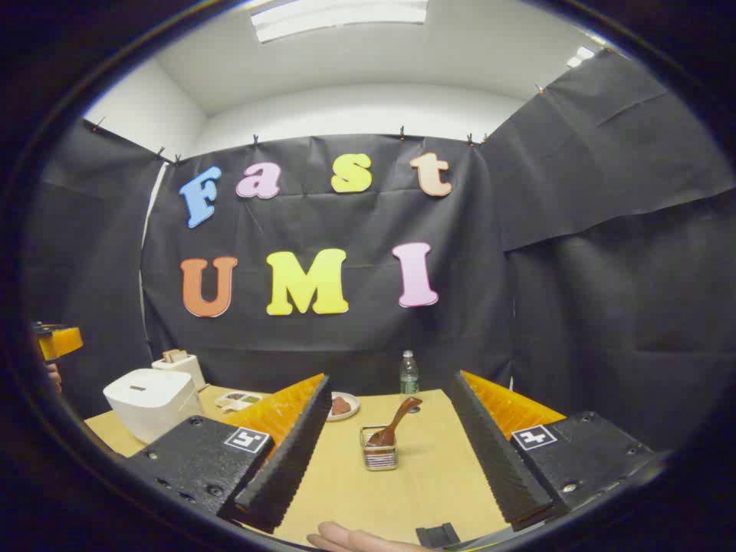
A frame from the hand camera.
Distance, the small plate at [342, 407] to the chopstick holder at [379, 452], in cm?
Around 36.5 cm.
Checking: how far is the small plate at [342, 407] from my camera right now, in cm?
Around 72.7 cm.
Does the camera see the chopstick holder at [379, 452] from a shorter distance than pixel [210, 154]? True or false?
True.
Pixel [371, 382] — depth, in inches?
Around 37.6 in.
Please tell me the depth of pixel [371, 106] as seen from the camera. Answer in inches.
Around 51.4 in.
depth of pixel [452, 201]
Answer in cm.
Around 108.3 cm.
